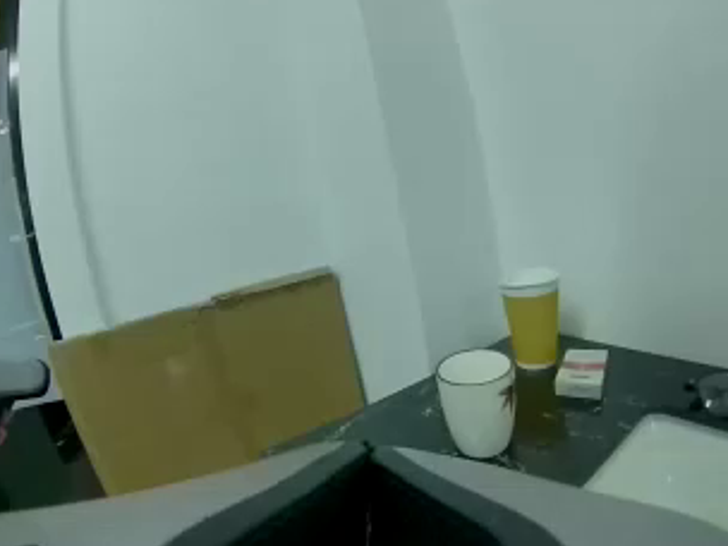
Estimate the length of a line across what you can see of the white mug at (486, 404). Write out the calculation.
Physical size ≈ 7.1 cm
Edges: (441, 404), (516, 404)
Size in the image = 516 - 441 = 75 px
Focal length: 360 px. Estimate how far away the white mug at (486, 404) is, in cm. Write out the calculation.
Distance from the camera = focal length * physical size / size in the image = 360 * 7.1 / 75 = 34.1 cm
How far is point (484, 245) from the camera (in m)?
0.63
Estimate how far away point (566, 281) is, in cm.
55.0
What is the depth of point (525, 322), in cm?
47.1
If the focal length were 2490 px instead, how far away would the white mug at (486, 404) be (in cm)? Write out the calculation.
Distance from the camera = focal length * physical size / size in the image = 2490 * 7.1 / 75 = 235.7 cm
